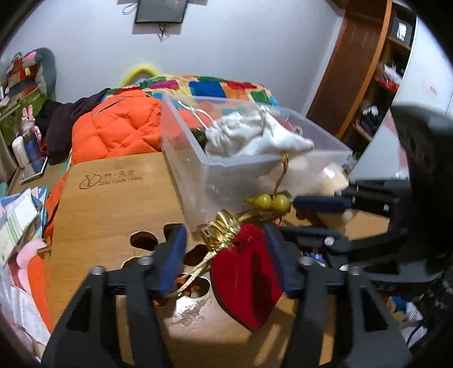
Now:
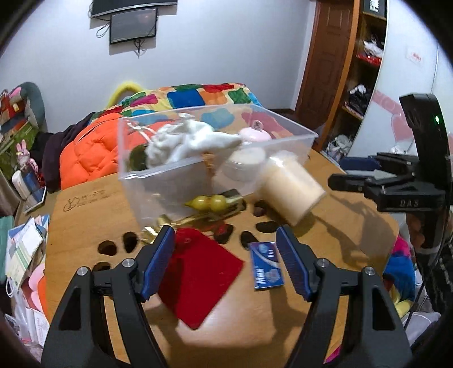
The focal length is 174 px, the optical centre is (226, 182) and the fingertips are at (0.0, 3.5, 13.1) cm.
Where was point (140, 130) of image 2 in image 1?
[193, 112]
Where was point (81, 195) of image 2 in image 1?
[104, 172]
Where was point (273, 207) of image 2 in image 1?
[317, 213]
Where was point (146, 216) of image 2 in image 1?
[203, 209]
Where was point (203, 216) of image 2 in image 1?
[254, 214]
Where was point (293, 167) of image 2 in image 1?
[341, 180]
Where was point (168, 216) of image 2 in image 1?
[228, 211]
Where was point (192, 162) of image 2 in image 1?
[271, 159]
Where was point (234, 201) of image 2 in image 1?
[289, 203]
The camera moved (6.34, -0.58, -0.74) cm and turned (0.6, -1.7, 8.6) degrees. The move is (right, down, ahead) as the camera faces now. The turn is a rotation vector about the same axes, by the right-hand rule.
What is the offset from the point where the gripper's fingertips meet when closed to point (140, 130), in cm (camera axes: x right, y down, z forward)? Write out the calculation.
Same point in image 1: (193, 112)
Lens distortion: too large to triangulate
Depth: about 19.2 cm
Right of the camera: about -10.9 cm
Down from the camera: about -6.5 cm
Offset = (right, down, depth) - fingertips = (-10.9, -6.5, 19.2) - (0.0, 3.5, 13.1) = (-10.9, -10.0, 6.1) cm
Would the fingertips close on that exact spot? no
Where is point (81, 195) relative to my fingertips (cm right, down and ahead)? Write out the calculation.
Same point in image 1: (104, 172)
Lens distortion: too large to triangulate
Depth: about 18.6 cm
Right of the camera: about -20.9 cm
Down from the camera: about 1.8 cm
Offset = (right, down, depth) - fingertips = (-20.9, 1.8, 18.6) - (0.0, 3.5, 13.1) = (-20.9, -1.7, 5.5) cm
Would the fingertips close on that exact spot? no
